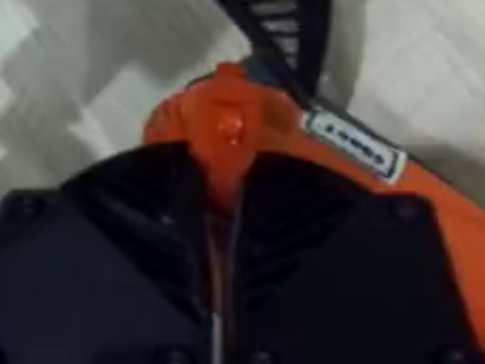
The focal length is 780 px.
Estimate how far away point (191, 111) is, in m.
0.201
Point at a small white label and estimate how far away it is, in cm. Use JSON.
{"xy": [325, 123], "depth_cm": 22.8}
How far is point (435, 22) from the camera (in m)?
0.314
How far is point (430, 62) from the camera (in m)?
0.312
